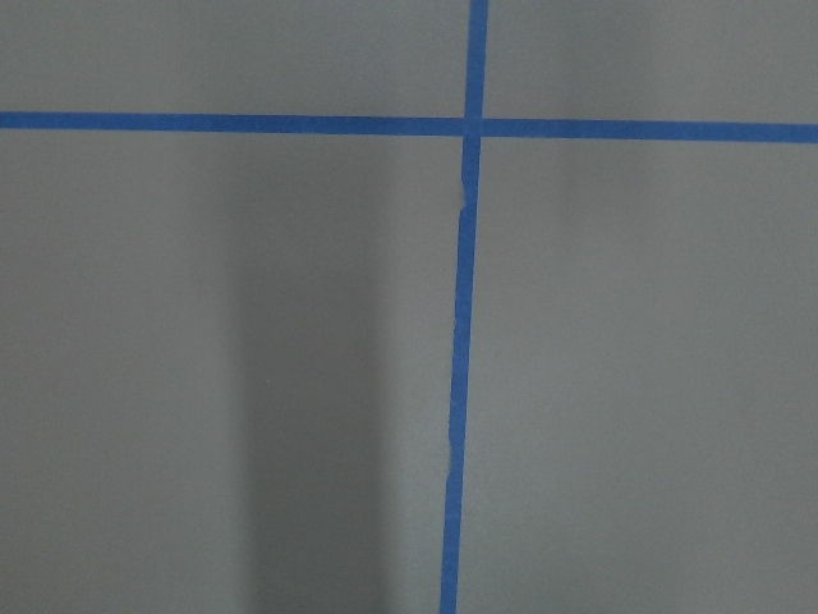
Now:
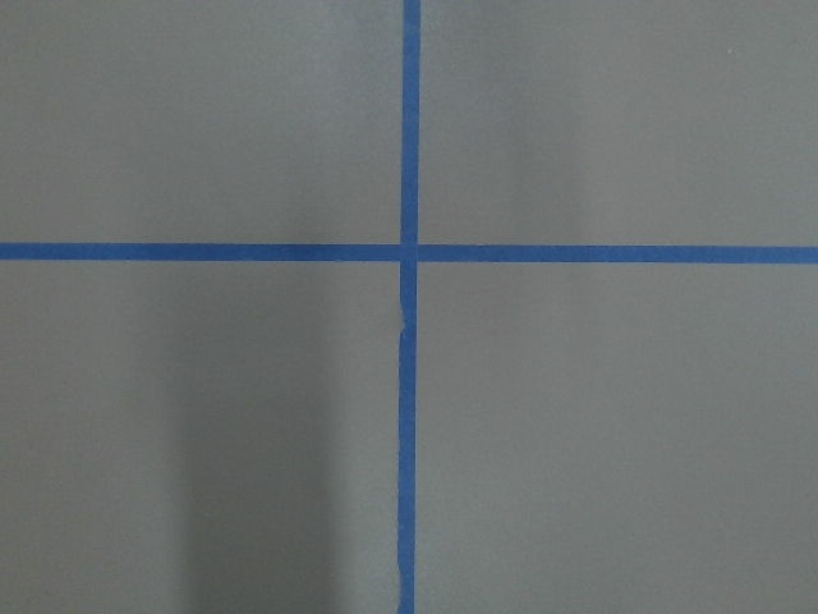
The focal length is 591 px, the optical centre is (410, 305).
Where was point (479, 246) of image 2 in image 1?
[547, 121]
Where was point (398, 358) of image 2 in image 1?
[457, 237]
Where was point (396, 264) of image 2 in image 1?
[460, 139]
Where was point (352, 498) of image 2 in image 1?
[406, 372]
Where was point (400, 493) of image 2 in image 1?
[454, 370]
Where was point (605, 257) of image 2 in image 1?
[682, 135]
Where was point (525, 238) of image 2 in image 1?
[597, 113]
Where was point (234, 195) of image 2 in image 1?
[296, 64]
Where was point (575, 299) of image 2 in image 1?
[647, 180]
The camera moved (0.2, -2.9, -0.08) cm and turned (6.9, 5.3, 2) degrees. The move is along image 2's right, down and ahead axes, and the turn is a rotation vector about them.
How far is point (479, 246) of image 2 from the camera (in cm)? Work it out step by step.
In image 1: (547, 121)
Lens distortion: small
With the camera's turn undone = (547, 121) rotated by (-6.9, -5.3, -2) degrees = (482, 195)
Disparity in y = 195 − 246 = -51 px
Pixels from centre = 195 − 305 = -110 px
Depth = (focal length × move down − pixels from centre × move ahead) ÷ disparity = (591 × (-2.9) − (-110) × (-0.08)) ÷ (-51) = (-1713.9 − 8.8) ÷ (-51) = -1722.7 ÷ (-51) = 33.8 cm
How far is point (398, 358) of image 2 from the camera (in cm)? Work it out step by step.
In image 1: (457, 237)
Lens distortion: small
With the camera's turn undone = (457, 237) rotated by (-6.9, -5.3, -2) degrees = (401, 308)
Disparity in y = 308 − 358 = -50 px
Pixels from centre = 308 − 305 = 3 px
Depth = (focal length × move down − pixels from centre × move ahead) ÷ disparity = (591 × (-2.9) − 3 × (-0.08)) ÷ (-50) = (-1713.9 − (-0.24)) ÷ (-50) = -1713.66 ÷ (-50) = 34.3 cm
